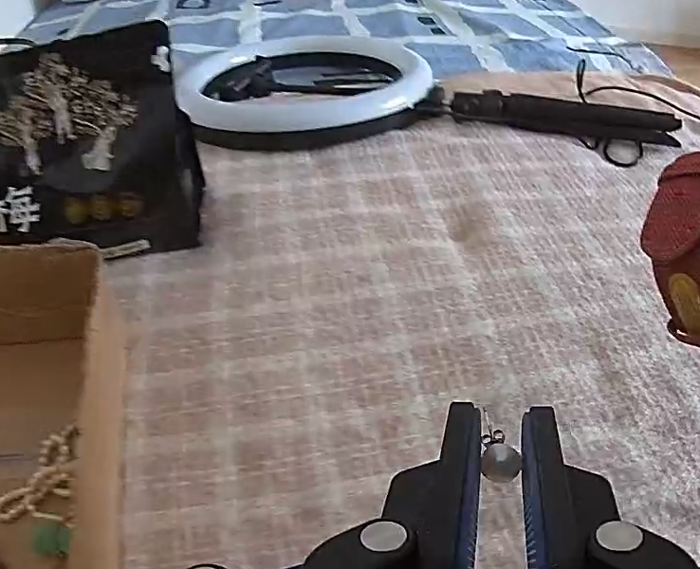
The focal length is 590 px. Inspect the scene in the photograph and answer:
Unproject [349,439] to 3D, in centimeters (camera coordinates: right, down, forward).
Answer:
(-0.2, 7.1, 26.6)

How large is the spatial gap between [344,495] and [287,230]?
190mm

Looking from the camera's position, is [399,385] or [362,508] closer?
[362,508]

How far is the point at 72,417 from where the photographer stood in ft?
0.884

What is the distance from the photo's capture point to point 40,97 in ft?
0.977

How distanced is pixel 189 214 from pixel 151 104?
7.4cm

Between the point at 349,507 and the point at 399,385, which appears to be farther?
the point at 399,385

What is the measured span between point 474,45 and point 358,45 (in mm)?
162

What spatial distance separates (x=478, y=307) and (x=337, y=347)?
8.4 cm

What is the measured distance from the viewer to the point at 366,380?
0.956ft

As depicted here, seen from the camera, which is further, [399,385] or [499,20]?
[499,20]

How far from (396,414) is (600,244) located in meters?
0.194

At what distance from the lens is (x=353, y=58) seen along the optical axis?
1.998 ft

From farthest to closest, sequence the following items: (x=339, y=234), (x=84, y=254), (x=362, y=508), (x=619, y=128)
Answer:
1. (x=619, y=128)
2. (x=339, y=234)
3. (x=84, y=254)
4. (x=362, y=508)

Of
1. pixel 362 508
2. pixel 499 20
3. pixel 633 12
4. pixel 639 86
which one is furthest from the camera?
pixel 633 12

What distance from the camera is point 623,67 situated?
2.159ft

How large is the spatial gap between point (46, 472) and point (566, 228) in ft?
1.156

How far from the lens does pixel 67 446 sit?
0.253 m

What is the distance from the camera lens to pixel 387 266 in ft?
1.160

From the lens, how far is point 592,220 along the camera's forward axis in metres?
0.388

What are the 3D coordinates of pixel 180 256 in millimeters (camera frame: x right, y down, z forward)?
(-110, -17, 368)

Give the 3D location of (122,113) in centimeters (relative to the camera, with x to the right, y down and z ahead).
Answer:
(-13.8, -9.6, 31.6)

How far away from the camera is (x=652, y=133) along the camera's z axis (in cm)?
46.3
